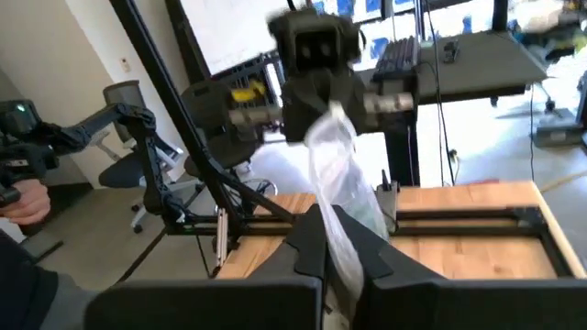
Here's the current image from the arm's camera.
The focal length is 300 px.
1. Find the depth of the spot at pixel (8, 38). Measure in centimetres. Round it. Reply in plain English.
The photo places the spot at pixel (8, 38) at a depth of 253 centimeters.
2. Find the depth of the spot at pixel (415, 262). Measure in centimetres. Round it. Reply in plain English.
The photo places the spot at pixel (415, 262) at a depth of 6 centimeters.
3. Find the depth of the spot at pixel (305, 200). Measure in centimetres. Round it. Reply in plain English.
The photo places the spot at pixel (305, 200) at a depth of 93 centimeters.
4. Find the depth of the spot at pixel (232, 67). Measure in centimetres. Round it. Reply in plain English.
The photo places the spot at pixel (232, 67) at a depth of 281 centimeters.
5. Find the depth of the spot at pixel (523, 182). Measure in centimetres. Round it. Reply in plain English.
The photo places the spot at pixel (523, 182) at a depth of 73 centimeters.
6. Find the depth of the spot at pixel (425, 57). Measure in centimetres. Round it. Reply in plain English.
The photo places the spot at pixel (425, 57) at a depth of 106 centimeters.
